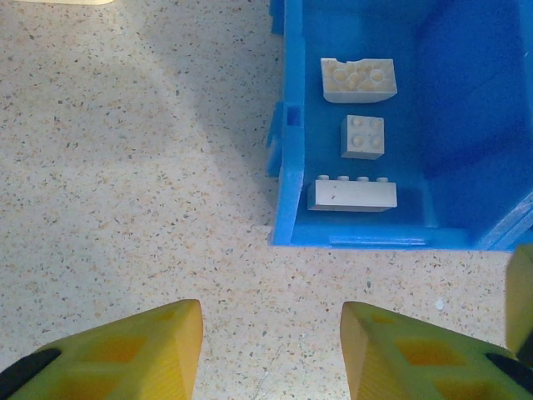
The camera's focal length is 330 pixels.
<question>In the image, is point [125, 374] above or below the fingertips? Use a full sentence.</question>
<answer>In the image, point [125, 374] is below the fingertips.</answer>
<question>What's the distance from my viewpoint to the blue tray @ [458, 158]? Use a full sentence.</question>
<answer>From the viewpoint of this photo, the blue tray is 0.244 meters away.</answer>
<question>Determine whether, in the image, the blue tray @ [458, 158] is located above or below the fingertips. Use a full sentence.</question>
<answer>In the image, the blue tray @ [458, 158] is above the fingertips.</answer>
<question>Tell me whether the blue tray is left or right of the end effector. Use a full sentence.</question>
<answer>Relative to my fingers, the blue tray is on my right.</answer>
